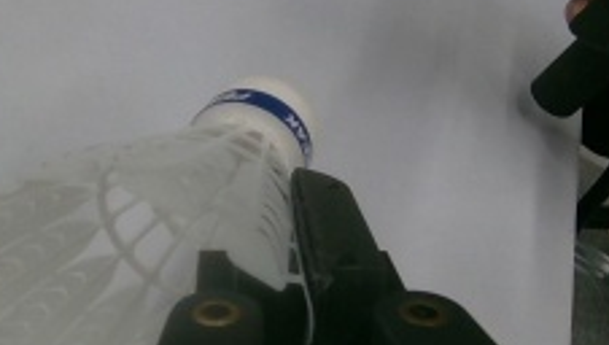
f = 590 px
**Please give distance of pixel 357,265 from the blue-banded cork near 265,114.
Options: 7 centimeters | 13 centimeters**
7 centimeters

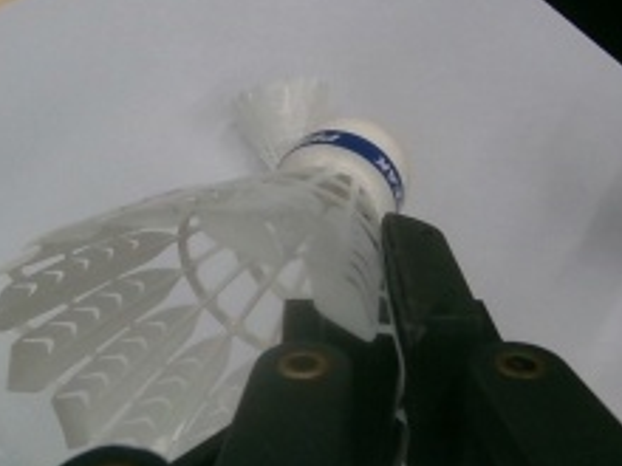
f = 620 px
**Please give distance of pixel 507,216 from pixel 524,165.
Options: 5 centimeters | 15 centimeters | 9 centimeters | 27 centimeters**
5 centimeters

